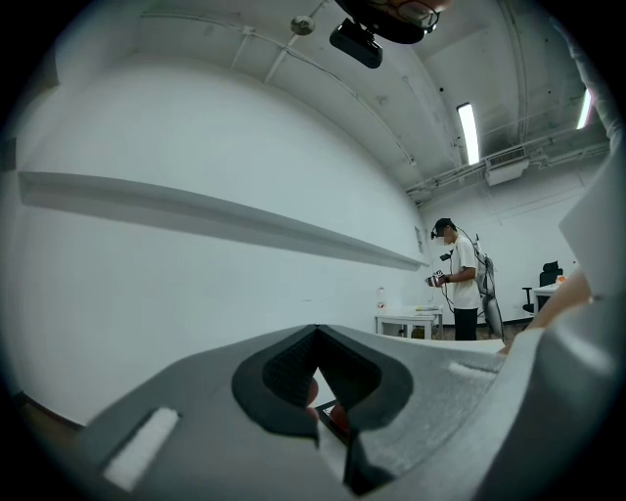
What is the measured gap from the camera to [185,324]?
19.72 inches

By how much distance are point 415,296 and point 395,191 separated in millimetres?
1869

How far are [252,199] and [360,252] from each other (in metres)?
1.075

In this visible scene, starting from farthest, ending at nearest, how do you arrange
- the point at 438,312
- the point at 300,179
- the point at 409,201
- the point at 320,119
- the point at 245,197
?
the point at 409,201 → the point at 320,119 → the point at 438,312 → the point at 300,179 → the point at 245,197

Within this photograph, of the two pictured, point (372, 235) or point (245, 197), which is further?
point (372, 235)

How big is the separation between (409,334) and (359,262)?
1503mm

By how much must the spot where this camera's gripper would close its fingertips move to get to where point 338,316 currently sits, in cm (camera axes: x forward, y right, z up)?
(97.2, 18.1, -47.0)

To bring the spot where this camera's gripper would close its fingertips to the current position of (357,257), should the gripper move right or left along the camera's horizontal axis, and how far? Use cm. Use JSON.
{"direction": "right", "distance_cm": 39.9}

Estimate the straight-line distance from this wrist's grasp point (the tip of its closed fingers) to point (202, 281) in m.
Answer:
0.740

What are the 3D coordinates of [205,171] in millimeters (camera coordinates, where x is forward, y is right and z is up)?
(599, -554, 398)

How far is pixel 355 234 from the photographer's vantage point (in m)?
1.213

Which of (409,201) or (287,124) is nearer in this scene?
(287,124)

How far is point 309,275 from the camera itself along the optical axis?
993 millimetres

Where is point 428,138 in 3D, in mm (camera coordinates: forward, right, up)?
(1701, 1875, 1829)

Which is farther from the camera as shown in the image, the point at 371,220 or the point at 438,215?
the point at 438,215

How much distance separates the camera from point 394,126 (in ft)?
5.423

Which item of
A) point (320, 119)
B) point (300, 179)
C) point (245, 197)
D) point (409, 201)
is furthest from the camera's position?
point (409, 201)

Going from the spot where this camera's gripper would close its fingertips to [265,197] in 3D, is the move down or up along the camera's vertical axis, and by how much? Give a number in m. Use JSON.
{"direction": "up", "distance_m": 0.350}

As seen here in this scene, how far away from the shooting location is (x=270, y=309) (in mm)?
780

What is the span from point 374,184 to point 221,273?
6.246ft

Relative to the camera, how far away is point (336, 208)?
114.4 centimetres

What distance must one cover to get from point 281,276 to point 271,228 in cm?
30.3

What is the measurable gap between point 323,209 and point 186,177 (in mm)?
854

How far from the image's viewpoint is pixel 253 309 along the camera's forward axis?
0.724 m

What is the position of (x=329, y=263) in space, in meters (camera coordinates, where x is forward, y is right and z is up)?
(1.127, 0.112, -0.109)

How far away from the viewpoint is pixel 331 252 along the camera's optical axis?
1162 millimetres

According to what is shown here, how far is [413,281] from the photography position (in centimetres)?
222.7
